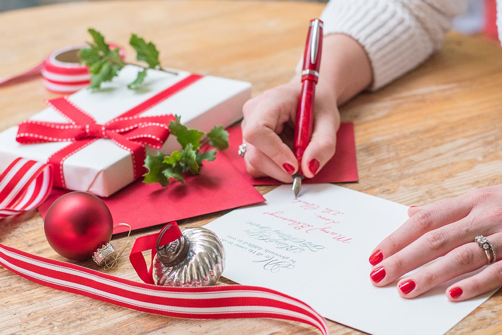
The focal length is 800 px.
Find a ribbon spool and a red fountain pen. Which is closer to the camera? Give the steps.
Ribbon spool: pixel (67, 70), depth: about 79.6 cm
Red fountain pen: pixel (306, 97), depth: about 65.0 cm
Depths: 65.0 < 79.6
Answer: red fountain pen
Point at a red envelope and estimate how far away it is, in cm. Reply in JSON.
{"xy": [176, 197], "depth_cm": 61.2}
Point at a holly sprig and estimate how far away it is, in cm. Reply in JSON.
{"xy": [113, 61], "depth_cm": 75.7}
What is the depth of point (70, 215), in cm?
53.9
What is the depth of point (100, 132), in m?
0.649
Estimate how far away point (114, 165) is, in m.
0.615
